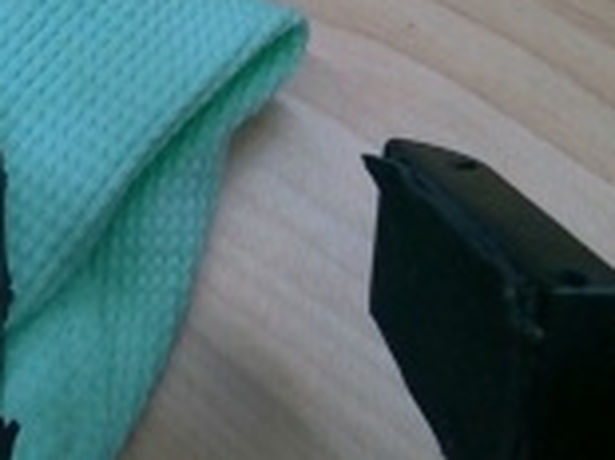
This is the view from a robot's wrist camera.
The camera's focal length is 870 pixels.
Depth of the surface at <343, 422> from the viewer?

~13.5 centimetres

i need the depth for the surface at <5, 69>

~13.2 centimetres

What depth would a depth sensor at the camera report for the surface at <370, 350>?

~14.0 centimetres

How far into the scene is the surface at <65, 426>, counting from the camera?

~12.3 centimetres

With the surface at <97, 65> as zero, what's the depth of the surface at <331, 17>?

~2.8 centimetres

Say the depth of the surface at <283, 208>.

~14.6 centimetres

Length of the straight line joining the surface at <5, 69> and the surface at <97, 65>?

~1.5 centimetres

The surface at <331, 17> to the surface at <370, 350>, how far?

~6.2 centimetres

